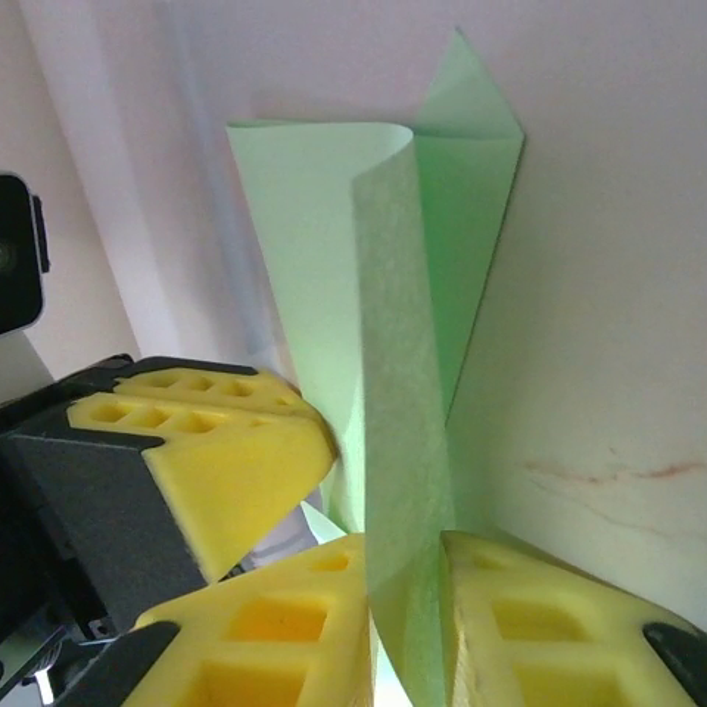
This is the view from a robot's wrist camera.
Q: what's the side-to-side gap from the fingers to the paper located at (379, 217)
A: Left by 0.4 cm.
